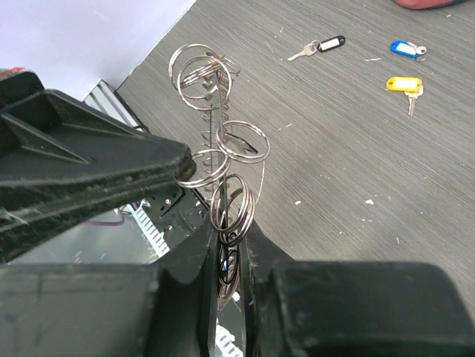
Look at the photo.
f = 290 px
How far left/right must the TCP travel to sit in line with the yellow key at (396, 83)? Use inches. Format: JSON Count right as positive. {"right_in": 10.1}
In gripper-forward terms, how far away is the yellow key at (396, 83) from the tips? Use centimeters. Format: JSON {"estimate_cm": 32.6}
